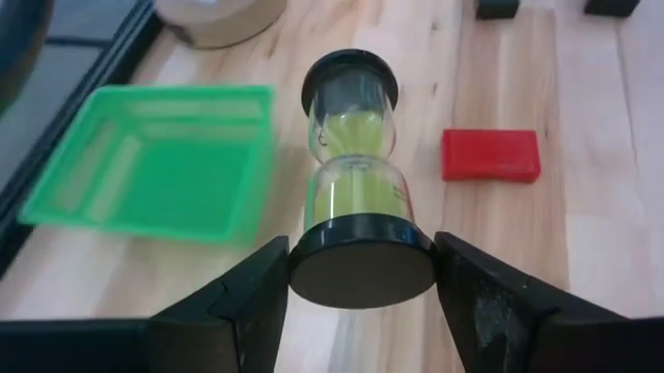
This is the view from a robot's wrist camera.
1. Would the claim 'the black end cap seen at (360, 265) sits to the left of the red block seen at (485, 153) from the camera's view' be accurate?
yes
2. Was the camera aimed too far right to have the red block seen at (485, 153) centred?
no
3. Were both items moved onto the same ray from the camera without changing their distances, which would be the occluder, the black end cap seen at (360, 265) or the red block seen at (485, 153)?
the black end cap
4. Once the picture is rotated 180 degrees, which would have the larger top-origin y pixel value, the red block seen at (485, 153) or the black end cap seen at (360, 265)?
the red block
